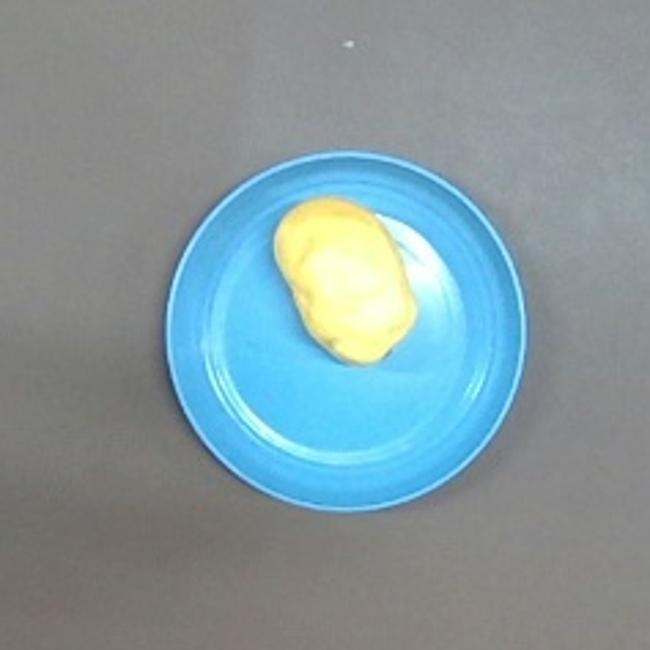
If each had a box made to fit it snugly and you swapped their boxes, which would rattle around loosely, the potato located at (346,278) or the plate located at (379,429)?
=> The potato.
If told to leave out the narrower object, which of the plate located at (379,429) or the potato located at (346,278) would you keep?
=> The plate.
